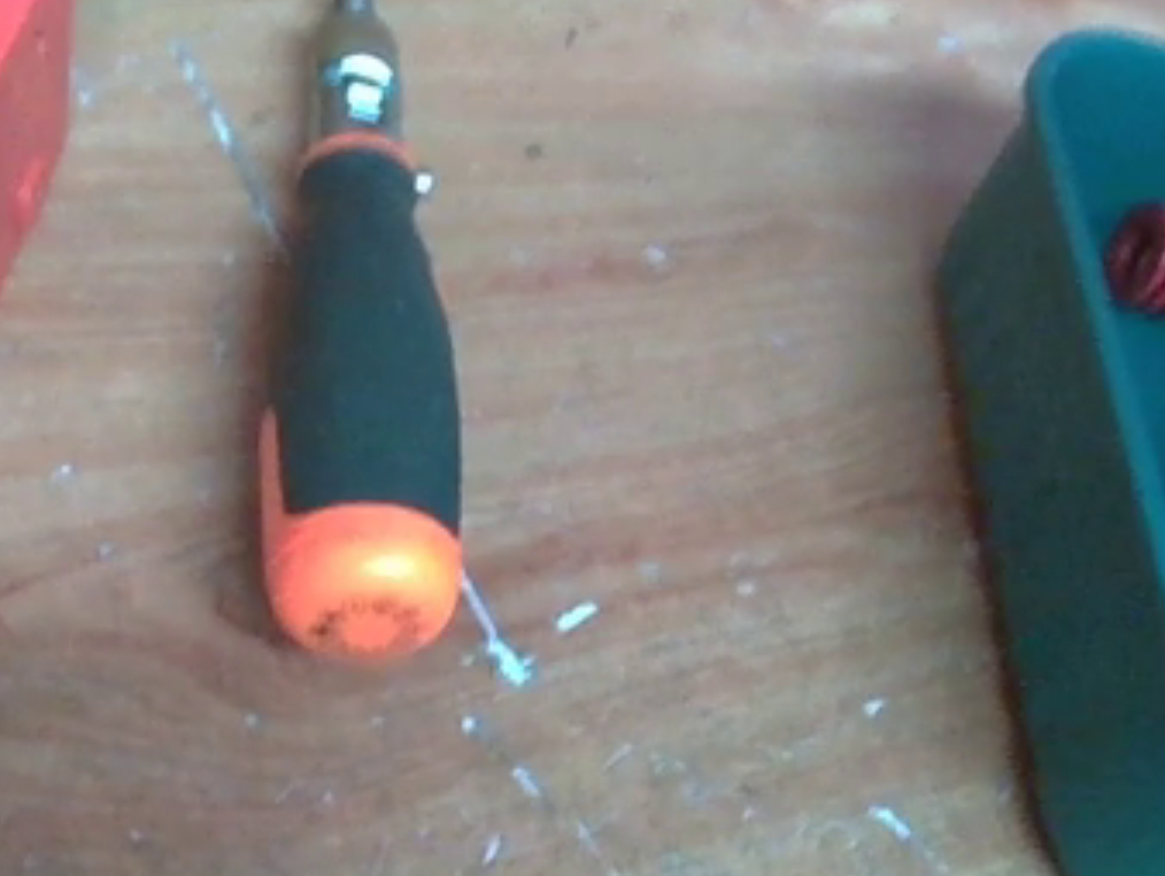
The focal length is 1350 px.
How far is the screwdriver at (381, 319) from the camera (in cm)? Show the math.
Actual span ≈ 3.0 cm
Edges: (287, 319), (446, 319)
Apparent span = 446 − 287 = 159 px
Depth = focal length × actual span / apparent span = 1350 × 3.0 / 159 = 25.5 cm
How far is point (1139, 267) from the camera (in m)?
0.38
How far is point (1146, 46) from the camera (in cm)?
34.9
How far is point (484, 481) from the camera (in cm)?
28.5
